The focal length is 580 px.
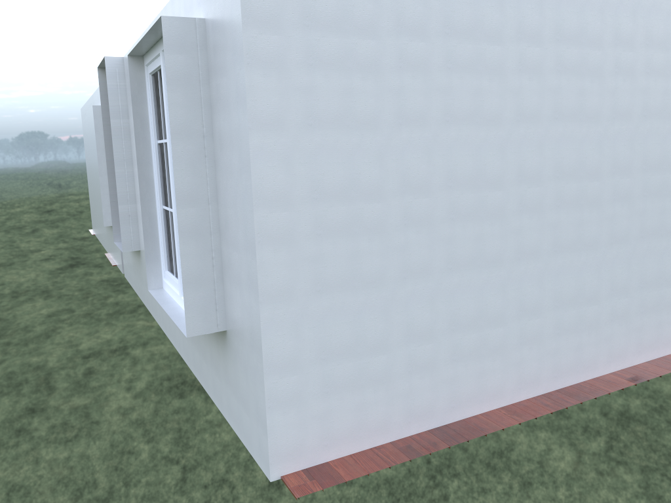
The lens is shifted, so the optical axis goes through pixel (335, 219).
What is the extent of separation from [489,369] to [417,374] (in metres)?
0.60

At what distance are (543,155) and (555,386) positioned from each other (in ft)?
5.59

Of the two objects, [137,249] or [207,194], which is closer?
[207,194]

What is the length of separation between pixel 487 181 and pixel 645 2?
196 centimetres

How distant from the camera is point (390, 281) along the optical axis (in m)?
3.52

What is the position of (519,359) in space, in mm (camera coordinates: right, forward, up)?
(1291, 4075, -985)

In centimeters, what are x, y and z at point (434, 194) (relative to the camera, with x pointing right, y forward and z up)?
(61, 361, 15)

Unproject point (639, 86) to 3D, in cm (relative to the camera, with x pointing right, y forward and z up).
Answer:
(230, 438, 100)

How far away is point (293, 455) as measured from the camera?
333cm

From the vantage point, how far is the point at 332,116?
10.7ft

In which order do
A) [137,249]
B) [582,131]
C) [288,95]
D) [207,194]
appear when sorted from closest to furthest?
[288,95] → [207,194] → [582,131] → [137,249]

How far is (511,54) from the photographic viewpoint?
3785 mm

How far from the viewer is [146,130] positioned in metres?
4.90

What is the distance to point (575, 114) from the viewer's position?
13.4 feet

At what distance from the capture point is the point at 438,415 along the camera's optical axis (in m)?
3.79

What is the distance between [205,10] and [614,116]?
2.99 m

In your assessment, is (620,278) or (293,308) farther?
(620,278)

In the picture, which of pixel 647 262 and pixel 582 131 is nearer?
pixel 582 131

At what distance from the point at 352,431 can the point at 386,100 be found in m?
1.99

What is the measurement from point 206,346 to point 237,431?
2.58 feet

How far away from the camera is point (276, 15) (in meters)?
3.04

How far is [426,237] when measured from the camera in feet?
11.9

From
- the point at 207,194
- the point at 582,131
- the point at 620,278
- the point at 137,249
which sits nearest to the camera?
the point at 207,194
